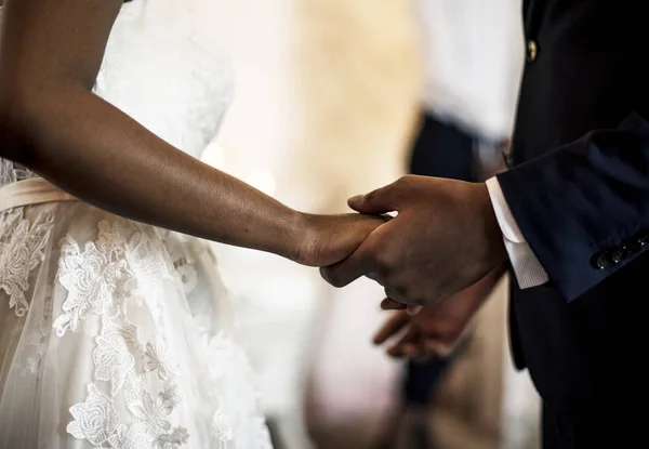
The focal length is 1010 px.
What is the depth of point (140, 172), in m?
0.762
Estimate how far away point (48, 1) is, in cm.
73.7
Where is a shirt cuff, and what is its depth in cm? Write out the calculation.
Position in the image: (515, 241)
Edge pixels: (489, 179), (535, 286)
Apparent size = sqrt((535 - 489)**2 + (286 - 179)**2) = 116 px
Real size ~ 9.8 cm
Distance from the camera = focal length * real size / apparent size = 1010 * 9.8 / 116 = 85.3 cm
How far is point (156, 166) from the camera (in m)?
0.769
